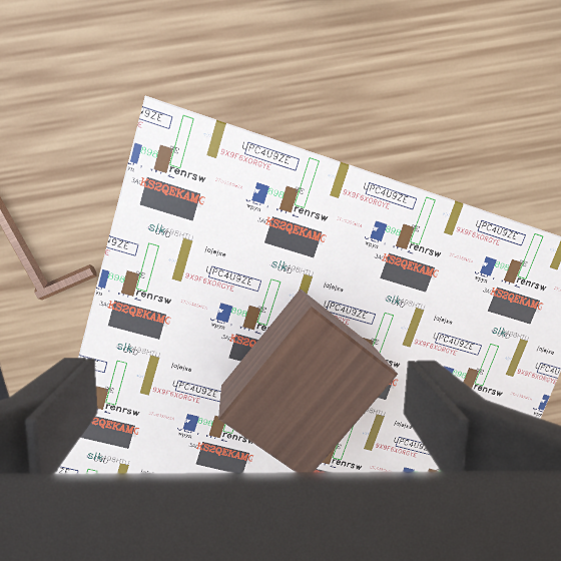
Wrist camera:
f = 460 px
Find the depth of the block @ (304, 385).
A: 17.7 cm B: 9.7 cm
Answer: A: 17.7 cm
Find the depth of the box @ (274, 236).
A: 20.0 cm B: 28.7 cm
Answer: A: 20.0 cm
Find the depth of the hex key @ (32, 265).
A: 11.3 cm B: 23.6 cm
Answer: B: 23.6 cm
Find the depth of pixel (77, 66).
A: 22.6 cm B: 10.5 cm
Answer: A: 22.6 cm
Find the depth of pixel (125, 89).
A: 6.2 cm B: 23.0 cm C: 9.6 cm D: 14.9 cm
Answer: B: 23.0 cm
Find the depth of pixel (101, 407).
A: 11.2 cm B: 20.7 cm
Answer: B: 20.7 cm
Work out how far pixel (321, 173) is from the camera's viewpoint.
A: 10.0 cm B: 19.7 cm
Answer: B: 19.7 cm
